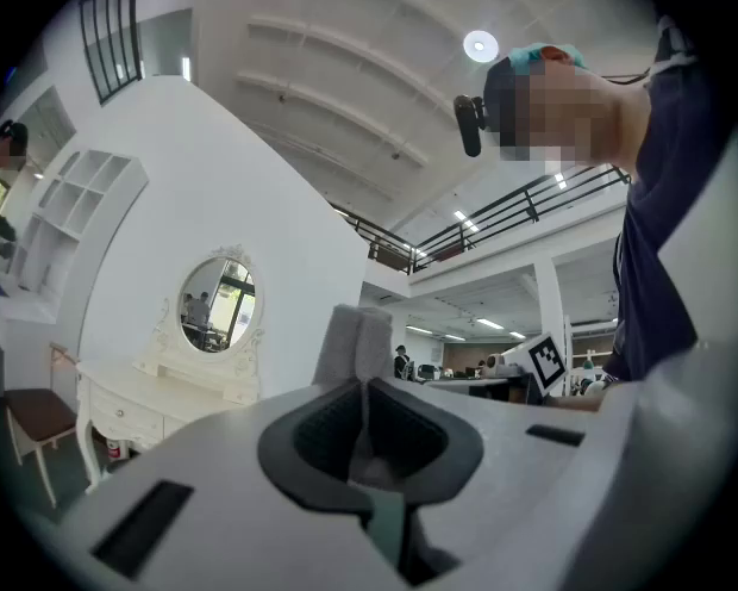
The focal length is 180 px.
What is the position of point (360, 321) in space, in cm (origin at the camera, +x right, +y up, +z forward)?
(-0.6, -1.6, 11.1)

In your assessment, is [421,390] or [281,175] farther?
[281,175]

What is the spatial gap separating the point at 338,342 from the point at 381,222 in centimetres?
666.5

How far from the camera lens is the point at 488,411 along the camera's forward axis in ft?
0.194

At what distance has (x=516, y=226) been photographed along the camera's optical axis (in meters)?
2.584

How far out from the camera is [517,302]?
3733mm

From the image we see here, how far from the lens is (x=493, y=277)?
2.286 meters

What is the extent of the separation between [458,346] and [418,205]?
208.60 inches

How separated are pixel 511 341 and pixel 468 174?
642.7 centimetres

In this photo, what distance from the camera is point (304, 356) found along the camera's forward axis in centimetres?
109.2

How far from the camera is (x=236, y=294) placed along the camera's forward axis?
947 mm

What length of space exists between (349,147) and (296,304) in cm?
527.0

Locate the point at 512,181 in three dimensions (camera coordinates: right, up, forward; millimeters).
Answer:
(3858, 3022, 3577)

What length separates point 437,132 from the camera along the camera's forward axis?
11.598 feet

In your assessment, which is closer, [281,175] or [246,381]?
[246,381]

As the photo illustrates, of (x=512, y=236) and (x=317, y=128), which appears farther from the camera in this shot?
(x=317, y=128)

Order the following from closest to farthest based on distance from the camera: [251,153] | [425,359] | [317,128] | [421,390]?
[421,390] → [251,153] → [317,128] → [425,359]

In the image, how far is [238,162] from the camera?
103.3 cm

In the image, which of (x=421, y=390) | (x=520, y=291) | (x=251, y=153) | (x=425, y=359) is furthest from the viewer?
(x=425, y=359)

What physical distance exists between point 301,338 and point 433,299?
3.514 metres

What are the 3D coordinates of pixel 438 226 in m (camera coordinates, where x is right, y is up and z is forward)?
(2.397, 2.346, 5.729)

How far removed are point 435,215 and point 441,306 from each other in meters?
3.057

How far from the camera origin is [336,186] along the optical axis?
5.507 meters
